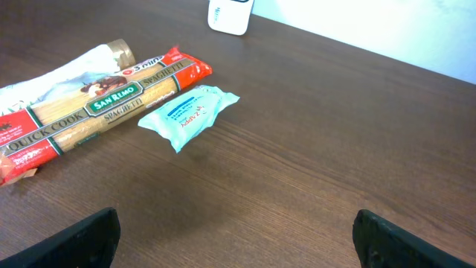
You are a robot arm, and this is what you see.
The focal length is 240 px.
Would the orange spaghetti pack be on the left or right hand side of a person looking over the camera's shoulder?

left

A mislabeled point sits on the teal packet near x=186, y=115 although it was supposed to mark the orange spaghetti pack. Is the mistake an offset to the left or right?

right

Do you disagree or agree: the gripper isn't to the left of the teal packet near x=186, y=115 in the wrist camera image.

agree

